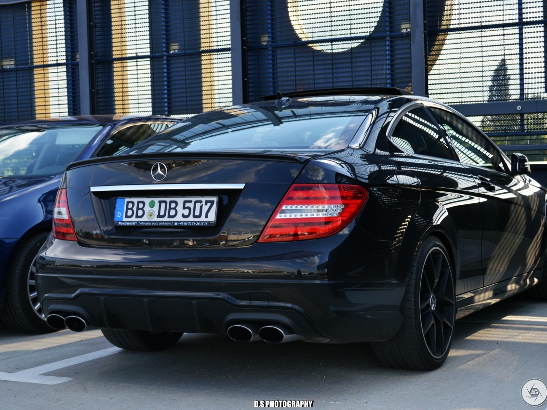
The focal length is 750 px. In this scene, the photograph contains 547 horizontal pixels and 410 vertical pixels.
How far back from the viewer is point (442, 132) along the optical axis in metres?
4.56

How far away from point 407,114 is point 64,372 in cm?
239

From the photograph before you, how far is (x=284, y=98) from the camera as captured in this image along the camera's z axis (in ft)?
15.0

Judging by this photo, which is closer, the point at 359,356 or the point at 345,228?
the point at 345,228

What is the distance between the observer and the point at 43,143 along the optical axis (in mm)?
5966

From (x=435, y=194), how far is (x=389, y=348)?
2.77 feet

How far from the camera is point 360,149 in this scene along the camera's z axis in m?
3.61

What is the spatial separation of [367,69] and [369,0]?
0.89m

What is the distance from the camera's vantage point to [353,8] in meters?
9.89

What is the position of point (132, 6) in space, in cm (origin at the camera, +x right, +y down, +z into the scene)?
(-210, -296, 1119)

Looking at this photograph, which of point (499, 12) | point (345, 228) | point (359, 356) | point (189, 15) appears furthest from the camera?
point (189, 15)

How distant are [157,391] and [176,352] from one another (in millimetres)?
870

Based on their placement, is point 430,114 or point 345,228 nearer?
point 345,228

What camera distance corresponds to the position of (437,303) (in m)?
3.90

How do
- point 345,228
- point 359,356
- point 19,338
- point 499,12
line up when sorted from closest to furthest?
point 345,228, point 359,356, point 19,338, point 499,12

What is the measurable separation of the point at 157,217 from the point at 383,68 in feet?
22.5

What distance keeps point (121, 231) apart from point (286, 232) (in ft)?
2.67

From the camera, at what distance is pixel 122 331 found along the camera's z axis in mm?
4442

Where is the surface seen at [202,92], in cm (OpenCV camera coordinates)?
(-102, -162, 1083)

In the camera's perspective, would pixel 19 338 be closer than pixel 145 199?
No

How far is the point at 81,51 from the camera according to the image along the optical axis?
11352mm

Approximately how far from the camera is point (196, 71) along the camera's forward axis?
10.9 m

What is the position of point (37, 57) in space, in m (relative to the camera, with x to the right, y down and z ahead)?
(-3.73, -2.33, 11.90)
